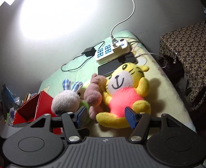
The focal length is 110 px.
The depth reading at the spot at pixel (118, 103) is 23 cm.
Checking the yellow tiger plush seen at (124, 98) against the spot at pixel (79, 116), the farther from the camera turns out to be the yellow tiger plush seen at (124, 98).
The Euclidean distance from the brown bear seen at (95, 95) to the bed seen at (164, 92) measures 19 cm.
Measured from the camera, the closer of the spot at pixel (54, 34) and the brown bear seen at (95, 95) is the brown bear seen at (95, 95).
